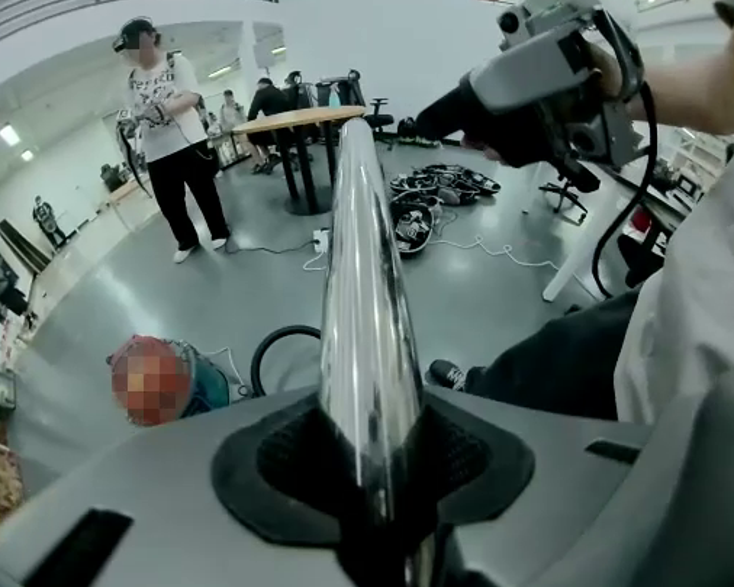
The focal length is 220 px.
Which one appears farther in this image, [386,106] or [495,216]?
[386,106]

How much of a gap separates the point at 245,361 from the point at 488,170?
323.0cm

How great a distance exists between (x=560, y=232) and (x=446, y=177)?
3.820 ft

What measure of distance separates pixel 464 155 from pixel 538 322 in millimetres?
2951

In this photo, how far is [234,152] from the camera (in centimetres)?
319.3

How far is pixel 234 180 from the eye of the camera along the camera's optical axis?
2464mm

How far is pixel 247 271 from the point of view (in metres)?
1.302

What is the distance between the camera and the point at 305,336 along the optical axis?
1.004 metres

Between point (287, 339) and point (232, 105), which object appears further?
point (232, 105)

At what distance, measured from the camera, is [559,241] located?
4.651ft

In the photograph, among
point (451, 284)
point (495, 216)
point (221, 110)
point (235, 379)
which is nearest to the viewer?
point (235, 379)

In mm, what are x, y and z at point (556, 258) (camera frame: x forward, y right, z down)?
(1284, 1368, -232)

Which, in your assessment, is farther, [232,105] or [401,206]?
[232,105]

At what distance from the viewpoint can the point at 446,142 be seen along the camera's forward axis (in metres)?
3.181

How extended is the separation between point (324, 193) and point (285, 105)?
1450 millimetres

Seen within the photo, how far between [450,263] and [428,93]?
323.0 centimetres

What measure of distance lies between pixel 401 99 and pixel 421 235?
3102 mm

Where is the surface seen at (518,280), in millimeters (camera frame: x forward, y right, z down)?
(1173, 915, -69)

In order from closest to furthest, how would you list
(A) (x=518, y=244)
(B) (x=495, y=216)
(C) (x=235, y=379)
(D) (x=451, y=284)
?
(C) (x=235, y=379) < (D) (x=451, y=284) < (A) (x=518, y=244) < (B) (x=495, y=216)

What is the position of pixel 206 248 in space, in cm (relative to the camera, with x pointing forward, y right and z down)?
(150.2, -127.9, -34.3)

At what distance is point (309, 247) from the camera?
1.428 m

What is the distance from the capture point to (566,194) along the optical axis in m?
1.713

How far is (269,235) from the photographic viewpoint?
154.6 cm
